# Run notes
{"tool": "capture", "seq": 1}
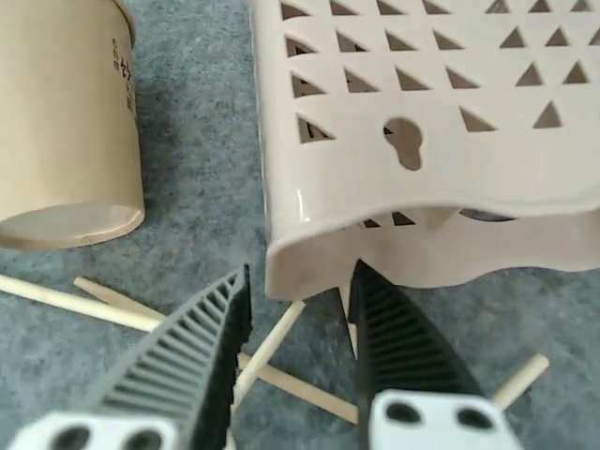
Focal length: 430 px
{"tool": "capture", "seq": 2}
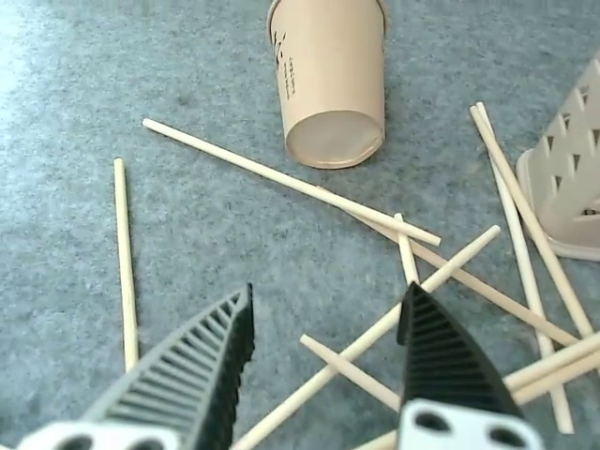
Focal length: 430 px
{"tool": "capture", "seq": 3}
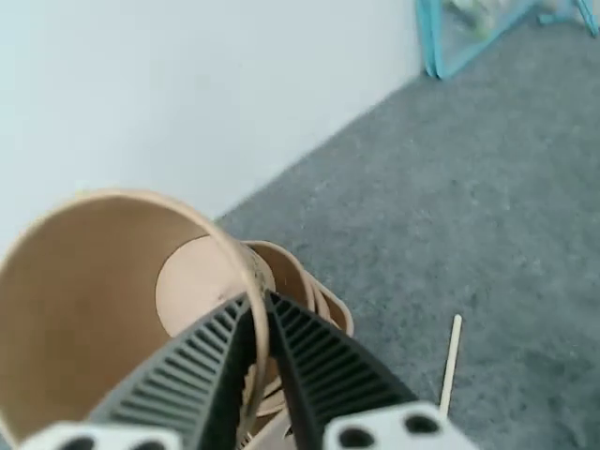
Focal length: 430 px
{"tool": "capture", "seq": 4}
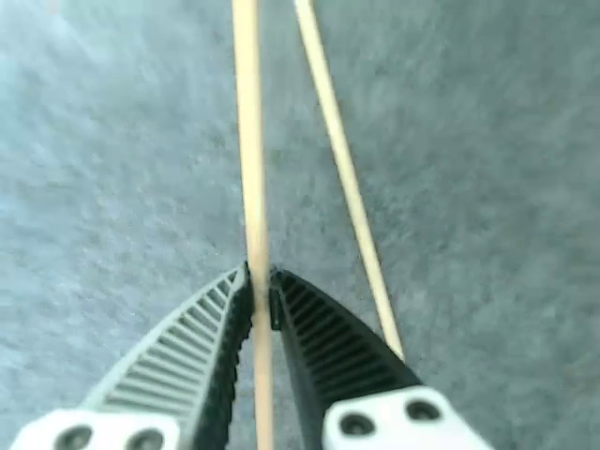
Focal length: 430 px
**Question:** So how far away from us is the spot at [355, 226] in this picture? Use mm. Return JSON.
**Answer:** {"result_mm": 186}

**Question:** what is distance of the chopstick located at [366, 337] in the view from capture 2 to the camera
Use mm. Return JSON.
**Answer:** {"result_mm": 168}

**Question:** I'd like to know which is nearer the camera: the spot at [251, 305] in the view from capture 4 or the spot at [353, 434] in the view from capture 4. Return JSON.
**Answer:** {"result": "spot at [353, 434] in the view from capture 4"}

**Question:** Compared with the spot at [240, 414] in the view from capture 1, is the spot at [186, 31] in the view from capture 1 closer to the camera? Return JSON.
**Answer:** {"result": false}

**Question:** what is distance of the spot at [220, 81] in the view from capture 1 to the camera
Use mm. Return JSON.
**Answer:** {"result_mm": 193}

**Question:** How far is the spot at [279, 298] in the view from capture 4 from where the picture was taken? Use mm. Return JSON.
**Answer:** {"result_mm": 118}

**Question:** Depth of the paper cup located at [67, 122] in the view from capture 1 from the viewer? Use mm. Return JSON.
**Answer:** {"result_mm": 132}

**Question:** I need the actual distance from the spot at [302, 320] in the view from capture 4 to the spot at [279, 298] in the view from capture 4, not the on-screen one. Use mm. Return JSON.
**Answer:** {"result_mm": 13}

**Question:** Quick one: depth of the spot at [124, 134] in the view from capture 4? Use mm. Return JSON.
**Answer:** {"result_mm": 174}

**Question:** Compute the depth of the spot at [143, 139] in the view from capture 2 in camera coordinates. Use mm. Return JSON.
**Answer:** {"result_mm": 217}

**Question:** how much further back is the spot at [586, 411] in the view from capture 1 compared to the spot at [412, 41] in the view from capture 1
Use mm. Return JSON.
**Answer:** {"result_mm": 30}

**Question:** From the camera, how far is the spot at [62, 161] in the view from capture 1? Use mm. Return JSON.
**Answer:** {"result_mm": 130}

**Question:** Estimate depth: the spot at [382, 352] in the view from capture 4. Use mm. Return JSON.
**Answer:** {"result_mm": 91}

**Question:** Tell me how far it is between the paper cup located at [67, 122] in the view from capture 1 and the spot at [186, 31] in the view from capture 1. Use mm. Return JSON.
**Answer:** {"result_mm": 89}

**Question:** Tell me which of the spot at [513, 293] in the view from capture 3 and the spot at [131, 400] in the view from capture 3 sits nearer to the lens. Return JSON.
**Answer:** {"result": "spot at [131, 400] in the view from capture 3"}

